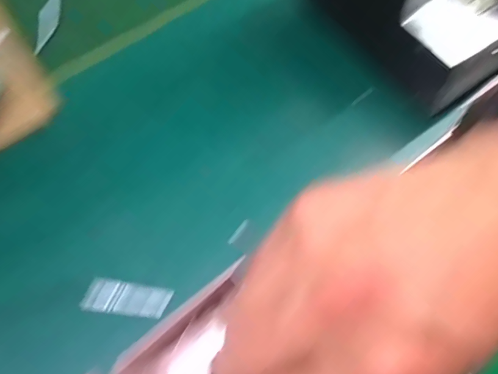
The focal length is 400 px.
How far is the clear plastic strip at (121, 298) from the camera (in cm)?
29.9
